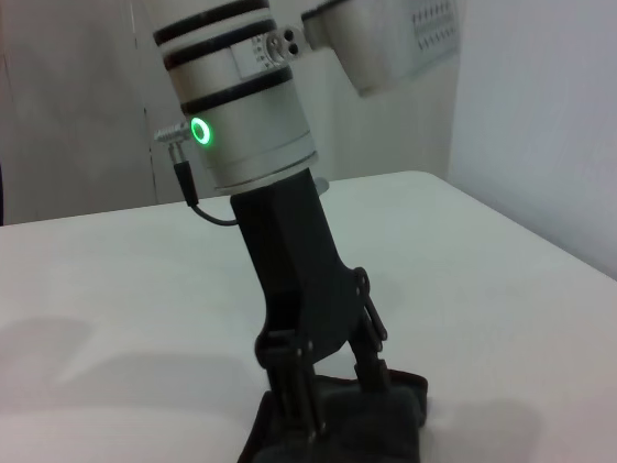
what depth is the rag at x=383, y=450 at
Roughly is fine. Spell it out. thirty-eight centimetres
please estimate depth for the spot at pixel x=351, y=449
Roughly is fine. Spell it out. thirty-eight centimetres
Report the depth value at the spot at pixel x=240, y=9. Roughly is fine. Spell it out. thirty centimetres
Estimate the distance from the camera to the spot at pixel x=601, y=373. Roughly is fine. Spell it out. forty-nine centimetres
Which has more distance from the camera: the spot at pixel x=271, y=415 or the spot at pixel x=386, y=232? the spot at pixel x=386, y=232
Distance from camera to the spot at pixel x=529, y=260: does it exceed 110 centimetres? Write 1 for yes and 0 for no. 0
